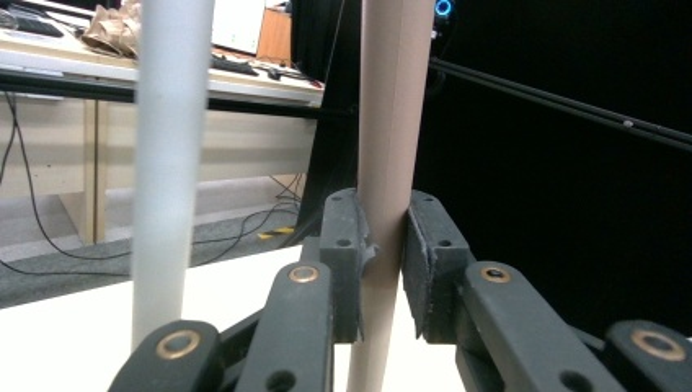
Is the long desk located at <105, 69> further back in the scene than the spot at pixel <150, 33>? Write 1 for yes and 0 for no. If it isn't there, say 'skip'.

1

